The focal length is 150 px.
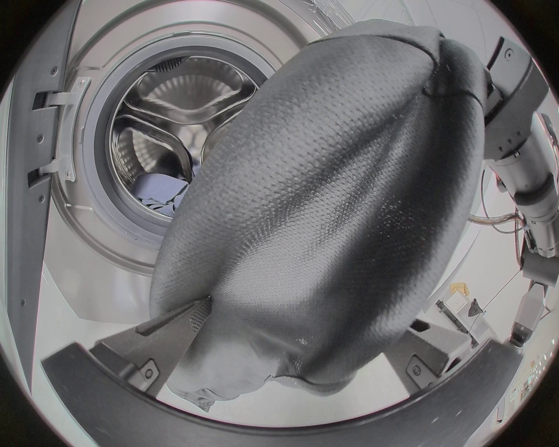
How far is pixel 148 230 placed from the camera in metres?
0.20

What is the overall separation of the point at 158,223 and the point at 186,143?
0.27 meters

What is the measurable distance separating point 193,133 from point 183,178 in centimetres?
15.0

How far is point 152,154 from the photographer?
0.35 m

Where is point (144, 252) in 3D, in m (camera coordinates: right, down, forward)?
(-0.228, 0.050, 0.200)

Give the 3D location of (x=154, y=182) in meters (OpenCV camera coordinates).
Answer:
(-0.287, -0.091, 0.280)

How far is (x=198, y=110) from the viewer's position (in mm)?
334

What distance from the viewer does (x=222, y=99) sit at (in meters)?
0.36

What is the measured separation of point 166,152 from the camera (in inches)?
14.57

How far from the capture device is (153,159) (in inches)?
14.20

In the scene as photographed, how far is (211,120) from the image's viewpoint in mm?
366

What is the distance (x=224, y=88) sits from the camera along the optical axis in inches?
13.64

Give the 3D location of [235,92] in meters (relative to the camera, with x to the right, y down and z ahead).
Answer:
(-0.139, -0.406, 0.372)

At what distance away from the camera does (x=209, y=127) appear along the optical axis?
1.230 feet
